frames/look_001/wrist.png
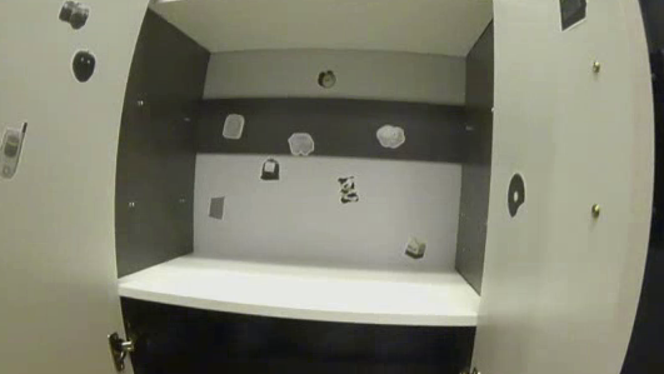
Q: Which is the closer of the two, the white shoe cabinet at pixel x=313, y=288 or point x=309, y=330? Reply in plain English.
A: Of point x=309, y=330 and the white shoe cabinet at pixel x=313, y=288, the one nearer the lens is the white shoe cabinet at pixel x=313, y=288.
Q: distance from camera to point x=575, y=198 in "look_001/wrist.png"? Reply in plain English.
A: The depth of point x=575, y=198 in "look_001/wrist.png" is 0.231 m.
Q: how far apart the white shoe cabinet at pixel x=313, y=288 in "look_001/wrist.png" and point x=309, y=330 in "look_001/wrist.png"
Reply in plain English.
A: The straight-line distance between the white shoe cabinet at pixel x=313, y=288 in "look_001/wrist.png" and point x=309, y=330 in "look_001/wrist.png" is 0.256 m.
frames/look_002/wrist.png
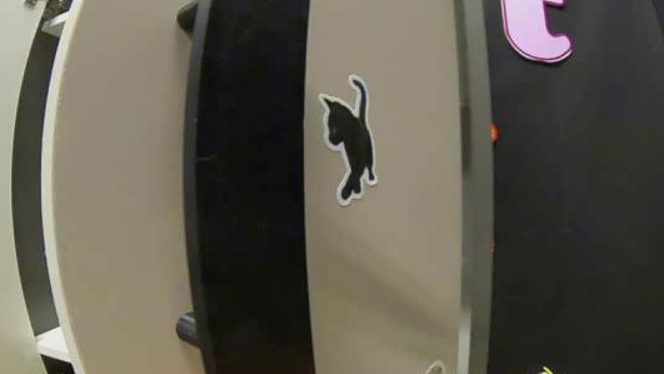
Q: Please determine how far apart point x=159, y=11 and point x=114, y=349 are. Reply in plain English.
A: Between point x=159, y=11 and point x=114, y=349, the distance is 0.110 m.
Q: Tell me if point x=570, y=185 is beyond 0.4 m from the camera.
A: Yes.
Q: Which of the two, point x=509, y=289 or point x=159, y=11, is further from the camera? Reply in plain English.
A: Between point x=509, y=289 and point x=159, y=11, the one lying at greater depth is point x=509, y=289.
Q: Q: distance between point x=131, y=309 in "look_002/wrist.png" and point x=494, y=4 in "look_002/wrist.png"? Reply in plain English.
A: The estimated distance from point x=494, y=4 in "look_002/wrist.png" to point x=131, y=309 in "look_002/wrist.png" is 0.820 m.
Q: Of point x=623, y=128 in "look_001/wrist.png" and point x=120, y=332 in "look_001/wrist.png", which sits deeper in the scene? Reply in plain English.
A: Measured from the camera, the farther of point x=623, y=128 in "look_001/wrist.png" and point x=120, y=332 in "look_001/wrist.png" is point x=120, y=332 in "look_001/wrist.png".
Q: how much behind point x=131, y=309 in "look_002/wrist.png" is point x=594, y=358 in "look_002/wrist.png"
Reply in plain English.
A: The extra depth of point x=594, y=358 in "look_002/wrist.png" over point x=131, y=309 in "look_002/wrist.png" is 0.503 m.
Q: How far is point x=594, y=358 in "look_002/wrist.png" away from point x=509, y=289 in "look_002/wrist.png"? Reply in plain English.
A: Between point x=594, y=358 in "look_002/wrist.png" and point x=509, y=289 in "look_002/wrist.png", the distance is 0.268 m.
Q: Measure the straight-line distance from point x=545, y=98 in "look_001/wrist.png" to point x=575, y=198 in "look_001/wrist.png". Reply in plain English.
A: A straight line from point x=545, y=98 in "look_001/wrist.png" to point x=575, y=198 in "look_001/wrist.png" would be 0.111 m long.
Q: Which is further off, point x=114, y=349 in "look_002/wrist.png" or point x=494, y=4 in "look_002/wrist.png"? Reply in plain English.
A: For point x=114, y=349 in "look_002/wrist.png" versus point x=494, y=4 in "look_002/wrist.png", the deeper object is point x=494, y=4 in "look_002/wrist.png".
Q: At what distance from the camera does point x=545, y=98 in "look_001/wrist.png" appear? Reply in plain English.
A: Point x=545, y=98 in "look_001/wrist.png" sits 0.289 m from the camera.
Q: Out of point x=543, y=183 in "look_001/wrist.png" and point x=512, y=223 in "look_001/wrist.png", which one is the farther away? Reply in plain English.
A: Of point x=543, y=183 in "look_001/wrist.png" and point x=512, y=223 in "look_001/wrist.png", the more distant from the viewpoint is point x=512, y=223 in "look_001/wrist.png".
